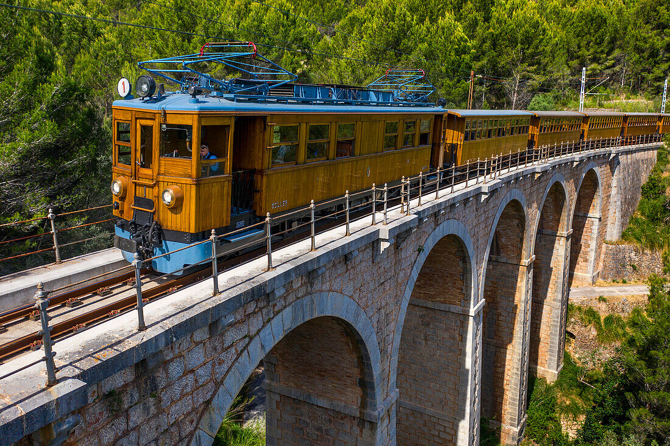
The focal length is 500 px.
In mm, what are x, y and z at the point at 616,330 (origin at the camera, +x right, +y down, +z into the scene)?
(16370, 6229, 29297)

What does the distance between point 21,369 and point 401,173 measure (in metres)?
11.4

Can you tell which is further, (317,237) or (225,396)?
(317,237)

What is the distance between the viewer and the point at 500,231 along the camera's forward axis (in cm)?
2119

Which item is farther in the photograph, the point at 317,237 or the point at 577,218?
the point at 577,218

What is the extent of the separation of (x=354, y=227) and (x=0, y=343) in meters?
6.24

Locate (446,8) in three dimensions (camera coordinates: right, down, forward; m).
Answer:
(8.81, -16.90, 39.75)

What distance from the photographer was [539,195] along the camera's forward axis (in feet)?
71.2

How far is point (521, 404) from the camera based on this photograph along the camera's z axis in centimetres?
2245

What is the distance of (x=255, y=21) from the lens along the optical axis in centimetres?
2934

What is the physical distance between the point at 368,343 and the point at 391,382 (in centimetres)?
187

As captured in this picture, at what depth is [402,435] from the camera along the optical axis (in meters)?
17.7

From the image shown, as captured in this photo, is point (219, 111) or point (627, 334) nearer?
point (219, 111)

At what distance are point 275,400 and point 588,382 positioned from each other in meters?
22.3

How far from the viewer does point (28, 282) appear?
286 inches

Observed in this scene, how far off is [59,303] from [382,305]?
6.10 metres

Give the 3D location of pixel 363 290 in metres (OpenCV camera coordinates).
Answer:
(0.55, 1.30, 9.71)

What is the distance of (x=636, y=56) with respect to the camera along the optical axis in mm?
50531

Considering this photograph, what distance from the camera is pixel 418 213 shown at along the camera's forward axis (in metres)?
11.3

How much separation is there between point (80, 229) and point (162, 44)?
1218 centimetres

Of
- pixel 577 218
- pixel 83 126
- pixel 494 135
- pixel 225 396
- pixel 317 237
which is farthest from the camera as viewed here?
pixel 577 218

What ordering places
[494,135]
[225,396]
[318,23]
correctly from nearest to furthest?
[225,396], [494,135], [318,23]

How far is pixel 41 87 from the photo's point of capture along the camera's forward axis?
16281 mm
